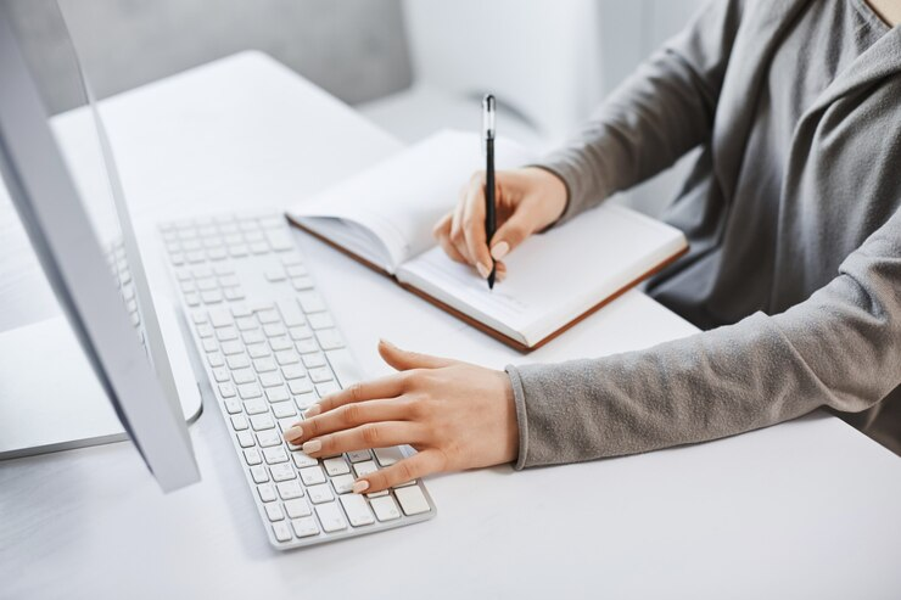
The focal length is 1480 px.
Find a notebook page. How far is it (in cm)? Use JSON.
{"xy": [552, 273], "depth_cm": 117.6}
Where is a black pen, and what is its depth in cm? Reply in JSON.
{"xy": [490, 177], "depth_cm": 118.0}
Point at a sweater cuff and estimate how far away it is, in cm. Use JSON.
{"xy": [519, 415], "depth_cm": 102.3}
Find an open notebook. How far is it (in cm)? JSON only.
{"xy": [533, 270], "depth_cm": 118.1}
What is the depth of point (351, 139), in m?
1.43
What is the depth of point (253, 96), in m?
1.51
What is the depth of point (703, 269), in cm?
137.3
